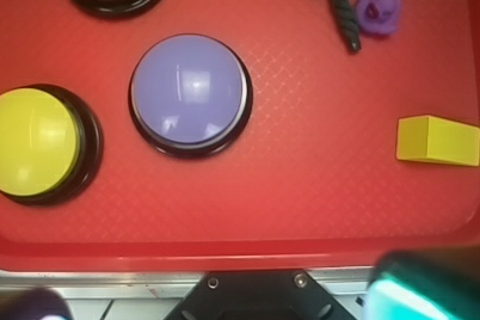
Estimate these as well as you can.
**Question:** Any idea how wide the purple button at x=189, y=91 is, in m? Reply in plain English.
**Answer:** Side to side, the width of the purple button at x=189, y=91 is about 0.077 metres.

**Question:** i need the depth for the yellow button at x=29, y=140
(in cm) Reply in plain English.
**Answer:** The depth of the yellow button at x=29, y=140 is 24.8 centimetres.

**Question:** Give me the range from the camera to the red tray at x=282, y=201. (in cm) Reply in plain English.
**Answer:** In camera coordinates, the red tray at x=282, y=201 has a depth of 29.0 centimetres.

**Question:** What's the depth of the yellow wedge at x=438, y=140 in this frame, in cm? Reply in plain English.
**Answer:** Seen from the camera, the yellow wedge at x=438, y=140 lies at a depth of 27.2 centimetres.

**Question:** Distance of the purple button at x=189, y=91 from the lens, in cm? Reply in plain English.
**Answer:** The purple button at x=189, y=91 sits 25.8 centimetres from the camera.

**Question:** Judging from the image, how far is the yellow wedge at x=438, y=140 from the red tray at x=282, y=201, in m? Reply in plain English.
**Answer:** The Euclidean distance from the yellow wedge at x=438, y=140 to the red tray at x=282, y=201 measures 0.118 metres.

